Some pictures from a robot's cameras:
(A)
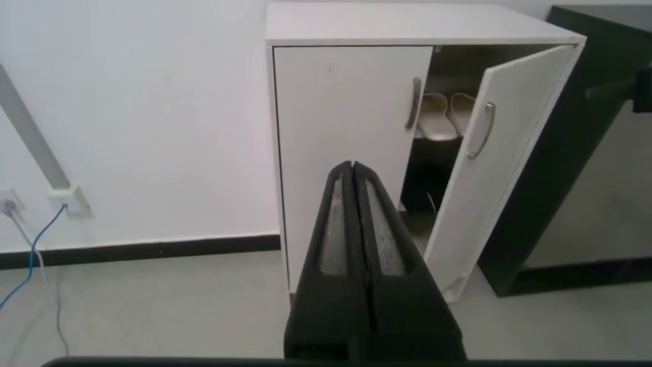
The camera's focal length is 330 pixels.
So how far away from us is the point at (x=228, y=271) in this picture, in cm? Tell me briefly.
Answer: Close to 100.5 cm.
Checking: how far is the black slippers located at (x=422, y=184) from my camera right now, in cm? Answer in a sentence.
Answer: The black slippers located at (x=422, y=184) sit about 81.1 cm away.
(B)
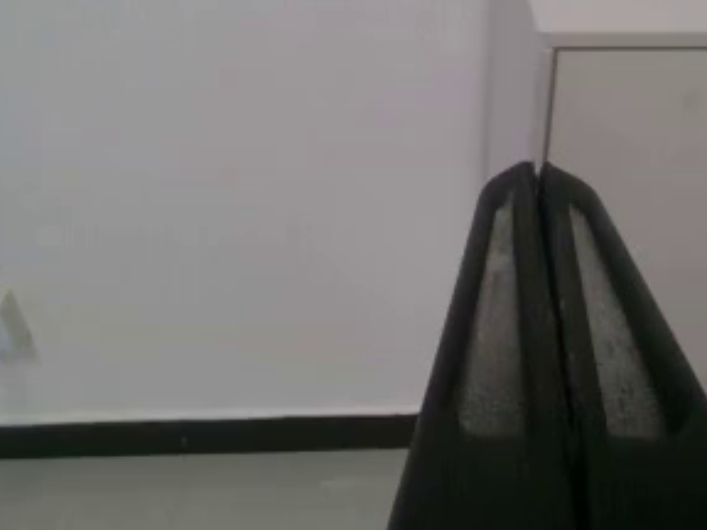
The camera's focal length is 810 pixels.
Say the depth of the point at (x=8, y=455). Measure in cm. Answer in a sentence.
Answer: It's about 110.7 cm away.
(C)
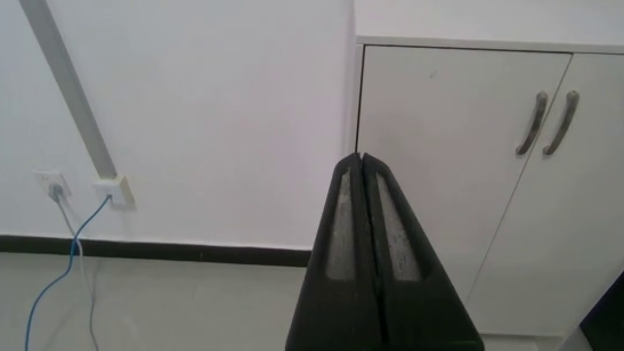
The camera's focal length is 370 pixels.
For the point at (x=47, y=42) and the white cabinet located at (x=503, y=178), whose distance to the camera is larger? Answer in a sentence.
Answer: The farther one is the point at (x=47, y=42).
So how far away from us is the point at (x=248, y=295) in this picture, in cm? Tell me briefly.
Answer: Estimated at 97.3 cm.
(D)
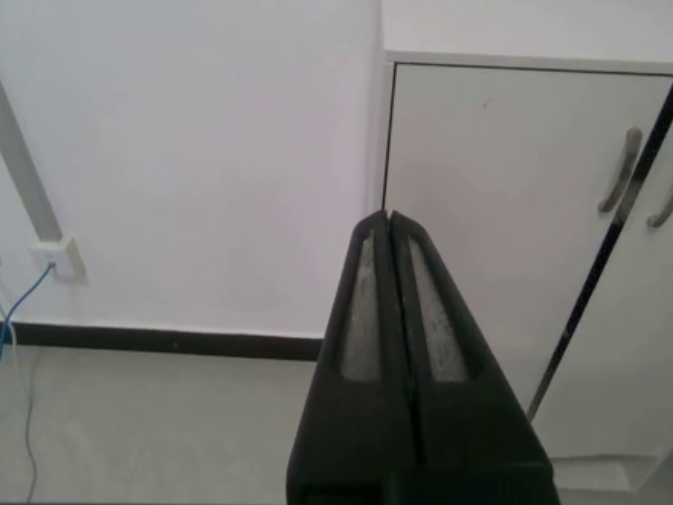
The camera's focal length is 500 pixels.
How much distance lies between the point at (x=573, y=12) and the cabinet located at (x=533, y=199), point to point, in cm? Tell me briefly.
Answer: approx 20.1 cm
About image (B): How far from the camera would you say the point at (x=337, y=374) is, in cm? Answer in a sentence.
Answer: Its depth is about 99.0 cm.
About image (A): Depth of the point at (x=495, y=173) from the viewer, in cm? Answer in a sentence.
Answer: Its depth is about 60.8 cm.
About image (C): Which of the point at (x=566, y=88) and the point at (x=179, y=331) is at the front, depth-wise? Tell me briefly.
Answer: The point at (x=566, y=88), by the look of it.
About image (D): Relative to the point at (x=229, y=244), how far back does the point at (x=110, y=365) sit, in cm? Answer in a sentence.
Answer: The point at (x=110, y=365) is 16.3 cm farther back.
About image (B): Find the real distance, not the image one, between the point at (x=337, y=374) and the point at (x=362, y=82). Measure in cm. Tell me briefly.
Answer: 39.8 cm or so.
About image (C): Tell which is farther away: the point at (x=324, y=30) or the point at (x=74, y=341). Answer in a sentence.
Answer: The point at (x=74, y=341) is the more distant one.
